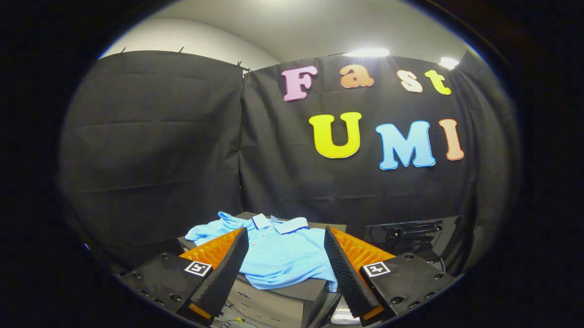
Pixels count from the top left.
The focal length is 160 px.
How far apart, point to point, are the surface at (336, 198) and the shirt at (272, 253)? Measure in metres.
Estimated: 0.718 m.
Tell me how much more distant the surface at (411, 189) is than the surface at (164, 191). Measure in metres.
The surface at (411, 189) is farther by 0.120 m.
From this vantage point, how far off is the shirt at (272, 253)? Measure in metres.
Somewhere near 0.257 m.
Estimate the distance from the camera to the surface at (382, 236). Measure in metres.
Estimated at 0.357 m.
